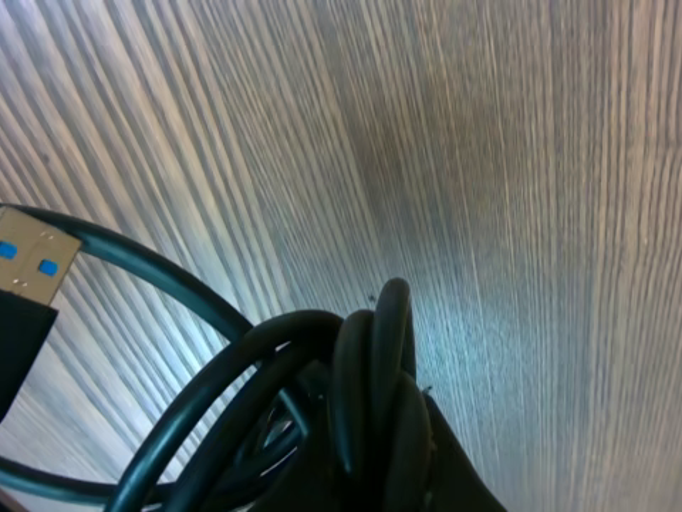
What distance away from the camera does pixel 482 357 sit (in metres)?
0.202

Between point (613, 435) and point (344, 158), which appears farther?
point (613, 435)

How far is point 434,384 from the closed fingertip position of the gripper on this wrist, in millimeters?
127

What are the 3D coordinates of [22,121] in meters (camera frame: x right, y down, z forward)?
(-0.104, -0.044, 0.159)

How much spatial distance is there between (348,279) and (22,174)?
0.398 feet

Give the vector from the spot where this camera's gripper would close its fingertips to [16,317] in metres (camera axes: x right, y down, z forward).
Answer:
(-0.076, -0.021, 0.008)

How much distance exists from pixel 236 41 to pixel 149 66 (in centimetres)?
2.9

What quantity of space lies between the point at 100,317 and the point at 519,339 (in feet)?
0.594

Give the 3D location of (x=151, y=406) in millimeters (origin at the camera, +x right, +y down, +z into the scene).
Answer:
(-94, 75, 237)

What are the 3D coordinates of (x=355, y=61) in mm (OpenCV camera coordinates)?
(5, -58, 139)

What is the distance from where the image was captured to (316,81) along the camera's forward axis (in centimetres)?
14.4

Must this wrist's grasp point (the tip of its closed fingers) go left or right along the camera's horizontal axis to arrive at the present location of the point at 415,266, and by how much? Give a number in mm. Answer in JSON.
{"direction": "right", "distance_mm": 22}

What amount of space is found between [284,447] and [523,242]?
111 millimetres

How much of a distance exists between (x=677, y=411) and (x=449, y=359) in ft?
0.403

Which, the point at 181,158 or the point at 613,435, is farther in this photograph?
the point at 613,435

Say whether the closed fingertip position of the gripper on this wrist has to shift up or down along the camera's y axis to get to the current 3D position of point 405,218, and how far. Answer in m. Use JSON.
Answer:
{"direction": "up", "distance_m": 0.048}

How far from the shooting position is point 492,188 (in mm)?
157

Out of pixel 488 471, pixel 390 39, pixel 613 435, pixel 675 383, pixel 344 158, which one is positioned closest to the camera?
pixel 390 39

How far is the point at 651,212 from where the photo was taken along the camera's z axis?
15.7 cm

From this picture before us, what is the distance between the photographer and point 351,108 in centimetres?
14.7

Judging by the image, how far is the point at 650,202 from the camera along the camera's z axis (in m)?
0.155

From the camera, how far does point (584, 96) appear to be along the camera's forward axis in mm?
138

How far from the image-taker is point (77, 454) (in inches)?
10.42

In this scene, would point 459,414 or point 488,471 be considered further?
point 488,471

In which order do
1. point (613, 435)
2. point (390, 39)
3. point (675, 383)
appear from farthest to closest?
1. point (613, 435)
2. point (675, 383)
3. point (390, 39)

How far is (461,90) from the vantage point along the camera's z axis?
0.461 feet

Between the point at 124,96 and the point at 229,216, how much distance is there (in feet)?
0.165
